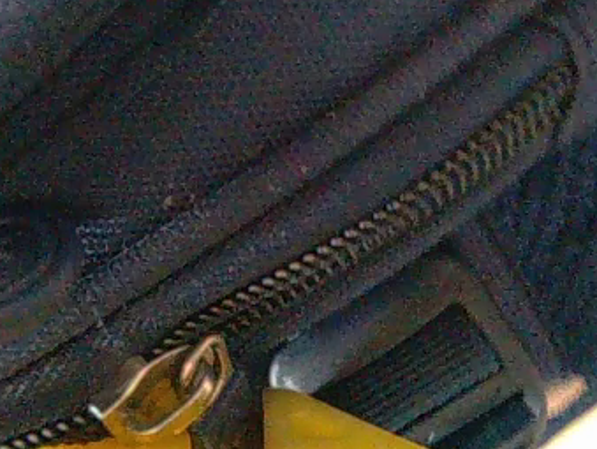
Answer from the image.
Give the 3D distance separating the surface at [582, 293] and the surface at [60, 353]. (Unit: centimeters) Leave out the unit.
7
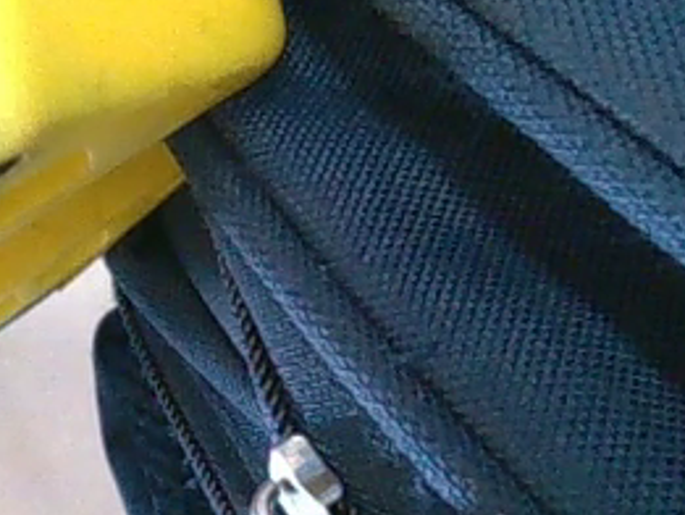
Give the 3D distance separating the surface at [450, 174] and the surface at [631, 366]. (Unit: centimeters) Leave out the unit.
2
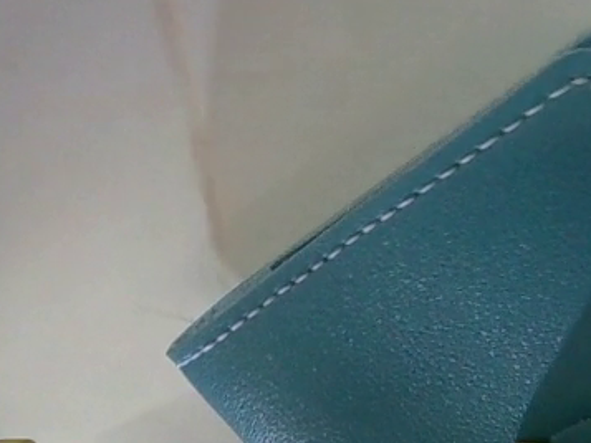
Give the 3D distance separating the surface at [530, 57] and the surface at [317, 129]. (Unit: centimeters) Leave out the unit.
3
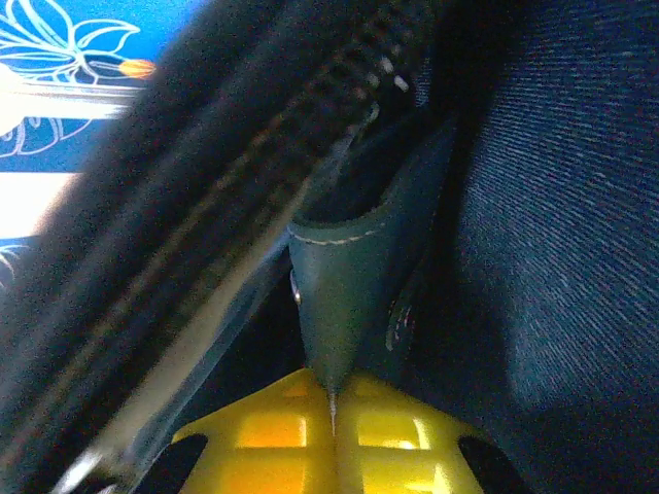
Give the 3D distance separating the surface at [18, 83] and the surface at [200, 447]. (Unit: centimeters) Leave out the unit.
83
